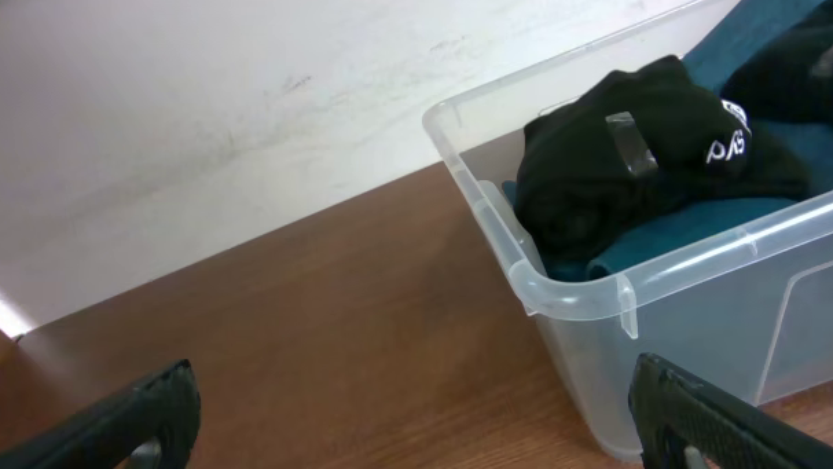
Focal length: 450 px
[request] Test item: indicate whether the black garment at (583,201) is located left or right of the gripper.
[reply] right
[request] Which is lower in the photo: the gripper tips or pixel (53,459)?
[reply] pixel (53,459)
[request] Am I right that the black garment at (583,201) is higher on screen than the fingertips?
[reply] yes
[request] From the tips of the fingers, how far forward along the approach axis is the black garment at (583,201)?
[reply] ~13.9 centimeters
